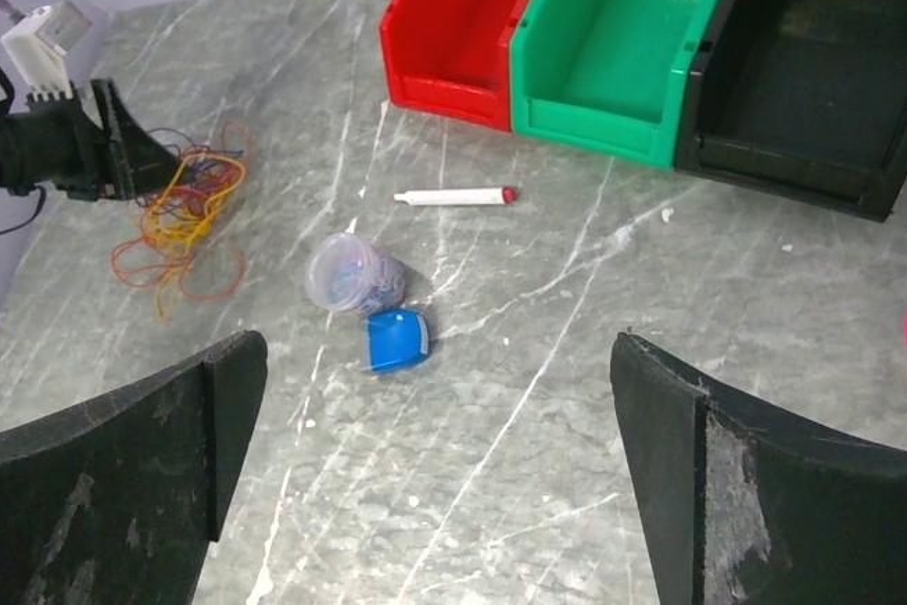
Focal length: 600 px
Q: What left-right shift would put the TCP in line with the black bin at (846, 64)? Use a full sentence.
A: The lateral move that lines the hand up with the black bin at (846, 64) is 25.4 cm right.
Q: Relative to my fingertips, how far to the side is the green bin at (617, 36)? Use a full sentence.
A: Laterally, the green bin at (617, 36) lies away from the gripper tips by 12.6 cm right.
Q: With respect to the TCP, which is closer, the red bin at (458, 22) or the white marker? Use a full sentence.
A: Of the red bin at (458, 22) and the white marker, the one closer to the gripper's fingertips is the white marker.
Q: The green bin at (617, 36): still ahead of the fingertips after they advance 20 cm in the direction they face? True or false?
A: true
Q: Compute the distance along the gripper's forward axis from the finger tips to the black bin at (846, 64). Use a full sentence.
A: The approach-axis offset between the TCP and the black bin at (846, 64) is 26.8 cm.
